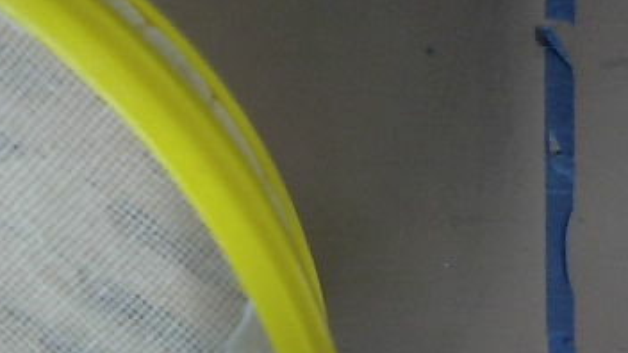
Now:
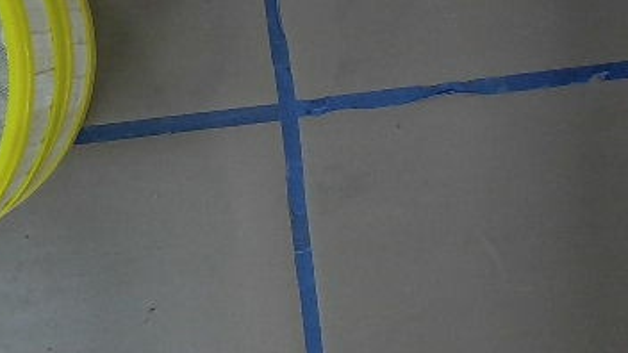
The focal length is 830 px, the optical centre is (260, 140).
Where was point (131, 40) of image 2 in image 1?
[321, 277]
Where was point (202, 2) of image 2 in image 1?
[444, 226]
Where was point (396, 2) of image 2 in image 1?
out of view
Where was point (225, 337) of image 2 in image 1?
out of view
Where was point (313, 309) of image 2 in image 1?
out of view
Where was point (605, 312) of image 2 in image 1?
out of view
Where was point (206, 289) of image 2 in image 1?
out of view
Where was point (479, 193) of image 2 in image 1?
out of view
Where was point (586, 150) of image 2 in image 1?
out of view
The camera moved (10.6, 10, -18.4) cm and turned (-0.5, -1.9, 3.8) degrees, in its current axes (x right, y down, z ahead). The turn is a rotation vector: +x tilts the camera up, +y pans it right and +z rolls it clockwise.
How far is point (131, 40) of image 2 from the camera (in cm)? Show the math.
Match in image 1: (321, 277)
Lens distortion: small
Corrected for the turn = (321, 277) rotated by (0.5, 1.9, -3.8) degrees = (357, 265)
Shift in x = 357 - 131 = 226 px
Pixels from centre = 357 - 260 = 97 px
Depth = (focal length * move right - pixels from centre * move ahead) / shift = (830 * 10.6 - 97 * (-18.4)) / 226 = (8798 - (-1784.8)) / 226 = 10582.8 / 226 = 46.8 cm
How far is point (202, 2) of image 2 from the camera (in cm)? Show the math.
Match in image 1: (444, 226)
Lens distortion: small
Corrected for the turn = (444, 226) rotated by (0.5, 1.9, -3.8) degrees = (478, 206)
Shift in x = 478 - 202 = 276 px
Pixels from centre = 478 - 260 = 218 px
Depth = (focal length * move right - pixels from centre * move ahead) / shift = (830 * 10.6 - 218 * (-18.4)) / 276 = (8798 - (-4011.2)) / 276 = 12809.2 / 276 = 46.4 cm
